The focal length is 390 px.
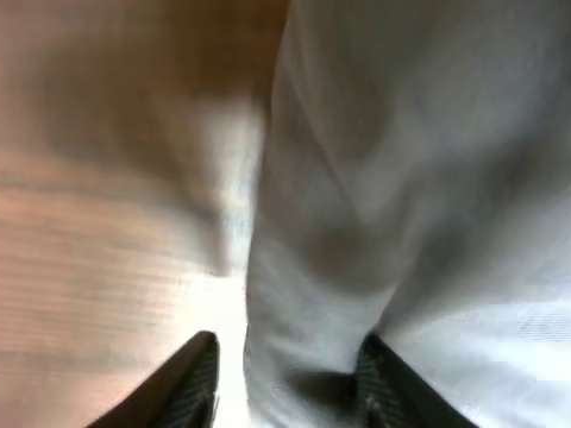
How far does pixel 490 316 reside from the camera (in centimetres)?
12.1

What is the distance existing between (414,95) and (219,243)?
0.057 metres

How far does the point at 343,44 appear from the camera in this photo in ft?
0.238

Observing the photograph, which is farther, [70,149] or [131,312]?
[131,312]

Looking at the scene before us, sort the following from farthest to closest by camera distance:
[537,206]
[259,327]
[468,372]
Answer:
1. [468,372]
2. [259,327]
3. [537,206]

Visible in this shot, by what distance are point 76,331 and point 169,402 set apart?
2.94 inches

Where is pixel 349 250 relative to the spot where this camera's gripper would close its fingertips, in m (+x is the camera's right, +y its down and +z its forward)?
(0.017, -0.024, 0.007)

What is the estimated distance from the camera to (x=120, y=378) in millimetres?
136

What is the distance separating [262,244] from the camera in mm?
100

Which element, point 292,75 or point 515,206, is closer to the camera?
point 292,75

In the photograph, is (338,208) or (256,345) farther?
(256,345)

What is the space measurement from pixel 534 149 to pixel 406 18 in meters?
0.045

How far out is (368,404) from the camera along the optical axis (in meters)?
0.085

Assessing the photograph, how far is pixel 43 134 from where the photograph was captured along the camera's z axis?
0.080 m

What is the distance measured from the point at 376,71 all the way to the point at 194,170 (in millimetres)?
43

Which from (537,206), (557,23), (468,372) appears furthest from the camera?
(468,372)

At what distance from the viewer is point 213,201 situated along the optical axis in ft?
0.299

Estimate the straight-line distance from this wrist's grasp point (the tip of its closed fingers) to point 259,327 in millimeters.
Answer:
26

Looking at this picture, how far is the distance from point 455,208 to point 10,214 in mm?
109

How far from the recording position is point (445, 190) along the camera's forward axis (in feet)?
0.309

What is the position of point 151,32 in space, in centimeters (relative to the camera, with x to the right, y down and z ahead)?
(-2.4, -3.2, 6.9)

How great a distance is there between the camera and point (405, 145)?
0.086m

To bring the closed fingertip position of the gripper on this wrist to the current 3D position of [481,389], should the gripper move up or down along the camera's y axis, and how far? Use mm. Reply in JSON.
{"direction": "down", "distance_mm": 34}

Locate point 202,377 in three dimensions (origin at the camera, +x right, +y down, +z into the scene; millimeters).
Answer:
(-17, 35, 82)

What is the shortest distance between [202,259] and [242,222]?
17mm

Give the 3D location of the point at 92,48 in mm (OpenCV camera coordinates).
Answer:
(-35, -30, 70)

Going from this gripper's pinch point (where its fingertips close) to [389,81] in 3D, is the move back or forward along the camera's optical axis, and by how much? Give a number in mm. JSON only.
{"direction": "back", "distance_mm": 18}
